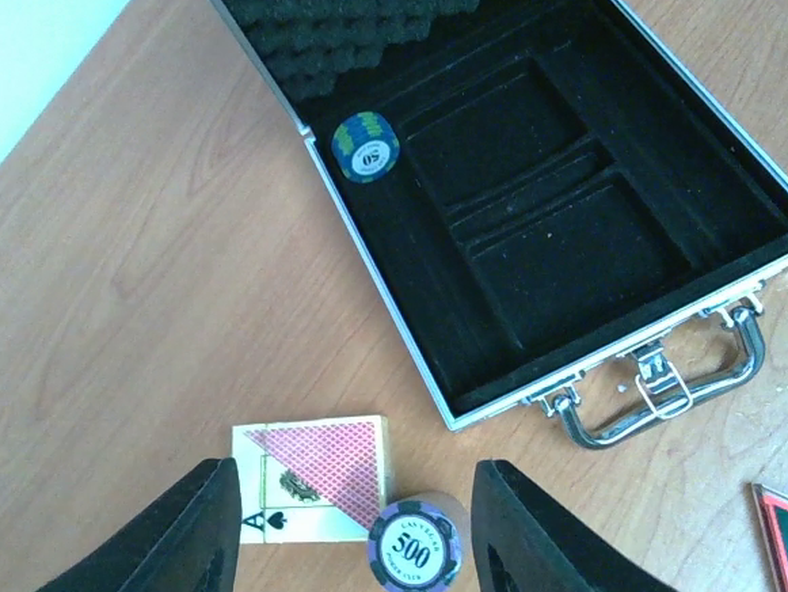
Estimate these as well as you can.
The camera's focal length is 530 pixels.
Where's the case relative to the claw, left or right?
right
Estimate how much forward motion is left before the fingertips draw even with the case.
about 231 millimetres
